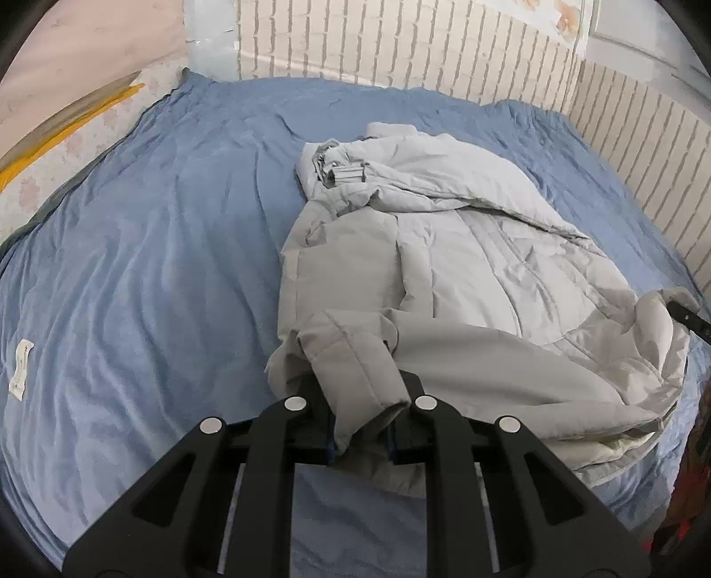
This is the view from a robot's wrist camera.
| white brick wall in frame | No. |
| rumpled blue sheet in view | Yes. |
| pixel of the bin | Not visible. |
